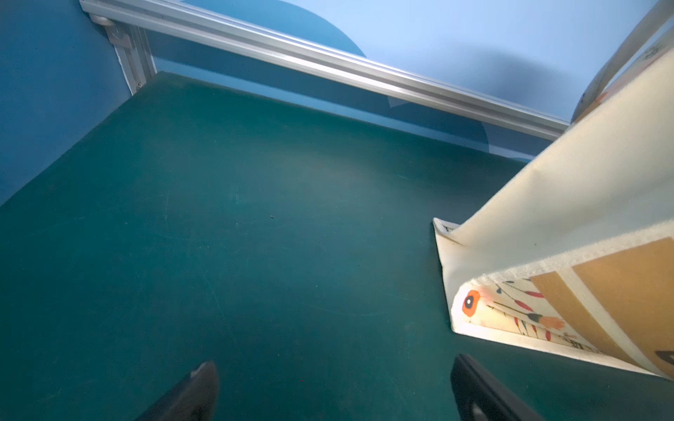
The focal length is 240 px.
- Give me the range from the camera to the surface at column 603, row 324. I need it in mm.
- About 156 millimetres.
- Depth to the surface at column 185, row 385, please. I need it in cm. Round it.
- Somewhere near 7 centimetres.
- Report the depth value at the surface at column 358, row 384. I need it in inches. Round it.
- I'd estimate 7 inches.
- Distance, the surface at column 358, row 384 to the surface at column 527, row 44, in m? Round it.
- My estimate is 0.50 metres.
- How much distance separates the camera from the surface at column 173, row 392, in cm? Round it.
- It's roughly 7 centimetres from the lens.
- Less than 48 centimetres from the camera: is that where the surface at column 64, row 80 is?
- yes
